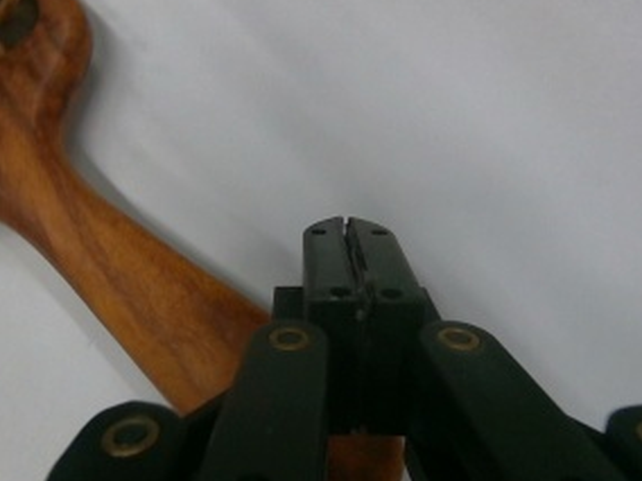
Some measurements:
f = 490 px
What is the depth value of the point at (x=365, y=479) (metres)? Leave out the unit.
0.083
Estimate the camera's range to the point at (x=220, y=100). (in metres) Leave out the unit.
0.129
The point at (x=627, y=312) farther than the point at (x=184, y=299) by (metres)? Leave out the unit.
0.041
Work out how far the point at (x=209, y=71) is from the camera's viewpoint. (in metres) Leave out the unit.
0.131
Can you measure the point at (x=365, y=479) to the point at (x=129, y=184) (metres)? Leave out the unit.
0.084
